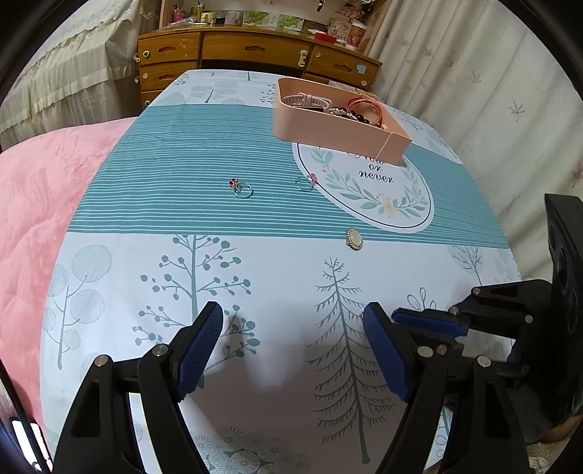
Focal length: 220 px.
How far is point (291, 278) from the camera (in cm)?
16.0
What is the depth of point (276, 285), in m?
0.15
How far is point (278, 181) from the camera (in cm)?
20.7
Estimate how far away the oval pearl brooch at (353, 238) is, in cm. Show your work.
Real span ≈ 2.0 cm
Endpoints: (353, 227), (354, 250)
Span in pixels = √((354 − 353)² + (250 − 227)²) = 23 px
Distance from the camera = focal length × real span / span in pixels = 220 × 2.0 / 23 = 19.1 cm
